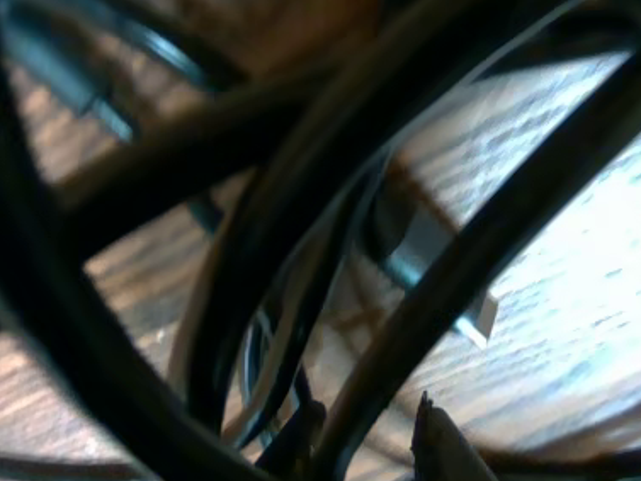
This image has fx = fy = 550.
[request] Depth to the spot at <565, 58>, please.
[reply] 6.5 centimetres.
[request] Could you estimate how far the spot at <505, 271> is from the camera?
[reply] 8.7 centimetres.
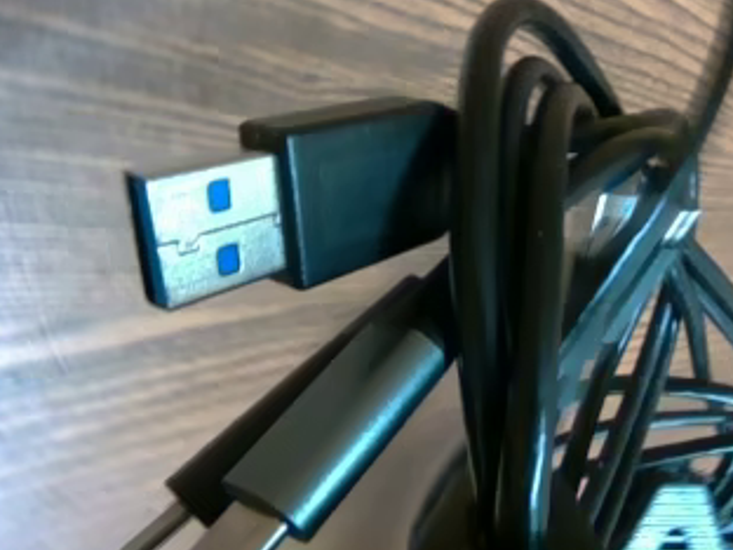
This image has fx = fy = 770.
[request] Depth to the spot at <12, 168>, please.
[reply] 23.1 centimetres.
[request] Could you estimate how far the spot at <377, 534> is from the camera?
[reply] 41.9 centimetres.
